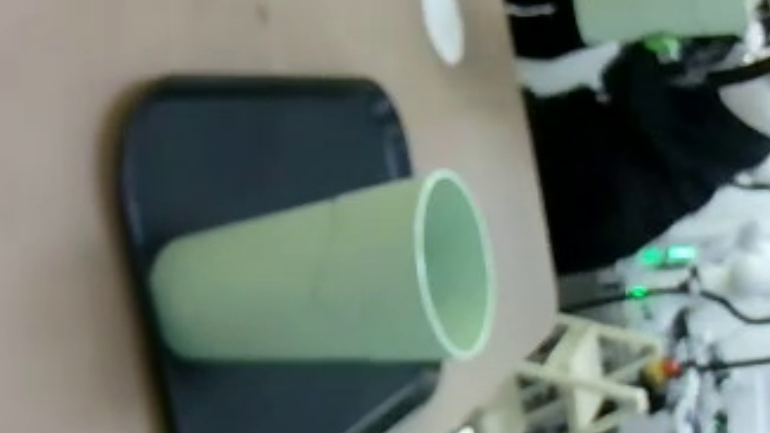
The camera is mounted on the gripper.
1. With the gripper opened to 0.051 meters, will the cup at (380, 270) fit between the fingers? Return a boolean.
False
2. how long the cup at (380, 270) is?
0.173 meters
3. The cup at (380, 270) vs the black tray, which is nearer the lens?
The cup
